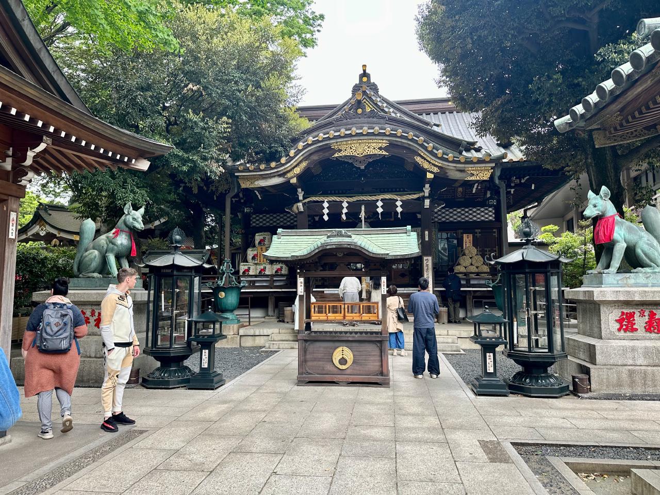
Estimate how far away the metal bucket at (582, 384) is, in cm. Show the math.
Edges: (580, 373), (580, 394)
Actual size ≈ 32.5 cm
Apparent size = 394 − 373 = 21 px
Focal length ≈ 380 px
Distance = focal length × actual size ÷ apparent size = 380 × 32.5 ÷ 21 = 588.1 cm
